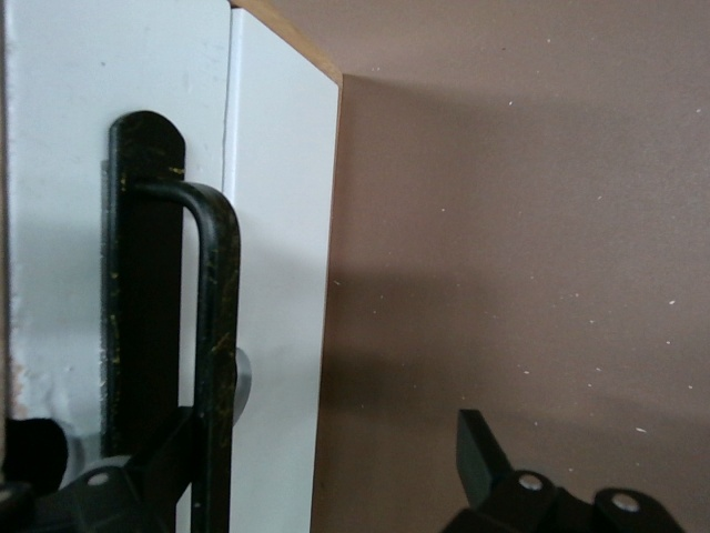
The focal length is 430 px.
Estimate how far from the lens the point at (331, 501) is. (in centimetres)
30.2 cm
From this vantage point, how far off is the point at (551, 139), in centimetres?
23.5 cm
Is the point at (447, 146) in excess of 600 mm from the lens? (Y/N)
N
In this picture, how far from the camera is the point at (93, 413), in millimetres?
135 mm
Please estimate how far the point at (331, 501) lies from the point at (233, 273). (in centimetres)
23.8 cm
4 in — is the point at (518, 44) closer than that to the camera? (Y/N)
N
